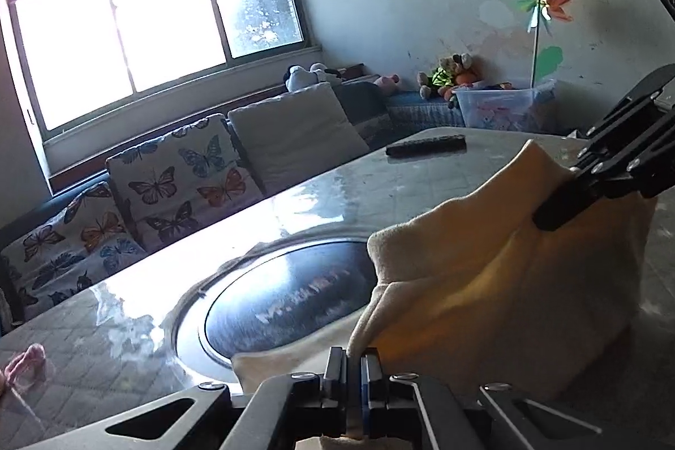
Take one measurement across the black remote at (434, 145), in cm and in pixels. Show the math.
Physical span ≈ 16.5 cm
Opposite edges: (386, 152), (465, 141)
Span in pixels = sqrt((465 - 386)^2 + (152 - 141)^2) = 80 px
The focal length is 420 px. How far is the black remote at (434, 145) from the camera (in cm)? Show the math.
Distance = focal length * physical span / span in pixels = 420 * 16.5 / 80 = 86.6 cm
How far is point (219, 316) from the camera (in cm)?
45.2
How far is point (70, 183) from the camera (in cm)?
181.2
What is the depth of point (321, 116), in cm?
215.5
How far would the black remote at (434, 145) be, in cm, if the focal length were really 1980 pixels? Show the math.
Distance = focal length * physical span / span in pixels = 1980 * 16.5 / 80 = 408.4 cm
